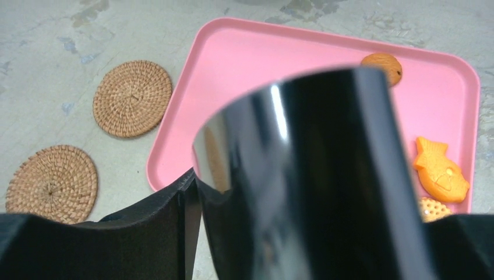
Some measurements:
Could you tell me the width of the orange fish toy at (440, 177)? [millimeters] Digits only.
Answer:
33
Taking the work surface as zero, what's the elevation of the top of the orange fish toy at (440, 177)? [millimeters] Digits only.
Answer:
20
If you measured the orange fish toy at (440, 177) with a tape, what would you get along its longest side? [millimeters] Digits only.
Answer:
64
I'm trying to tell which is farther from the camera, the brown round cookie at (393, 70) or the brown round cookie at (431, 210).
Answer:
brown round cookie at (393, 70)
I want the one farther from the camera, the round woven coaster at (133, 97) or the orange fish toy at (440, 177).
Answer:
round woven coaster
